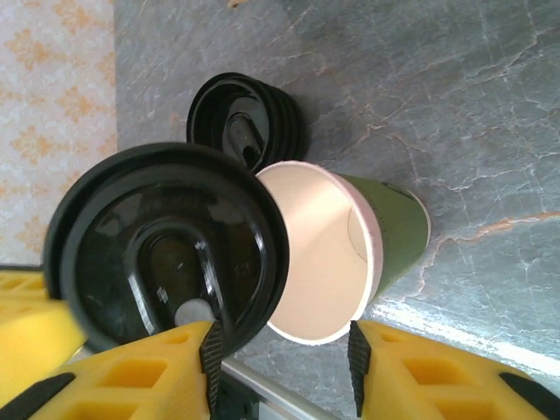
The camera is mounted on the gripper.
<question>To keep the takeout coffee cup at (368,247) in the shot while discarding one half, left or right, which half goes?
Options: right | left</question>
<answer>left</answer>
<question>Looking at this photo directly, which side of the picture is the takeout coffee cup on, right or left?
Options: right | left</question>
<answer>right</answer>
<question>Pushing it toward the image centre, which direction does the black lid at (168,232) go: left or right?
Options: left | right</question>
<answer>right</answer>
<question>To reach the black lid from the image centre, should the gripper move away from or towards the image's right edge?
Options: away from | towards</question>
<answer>away from</answer>
